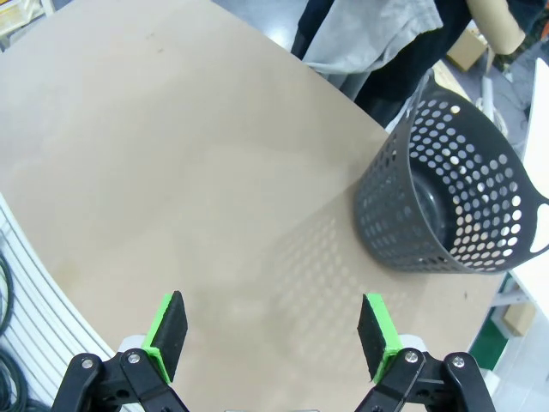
Query: Is point (451, 123) set back farther from the camera than point (353, 132)?
Result: no
Query: please estimate depth for point (168, 163)
Reply in plain English.
Result: It's about 18.3 in away.
Query: Find out if point (190, 315) is farther than 7.3 in from the camera
Result: yes
Query: is point (347, 267) nearer to camera compared to point (151, 318)
Result: no
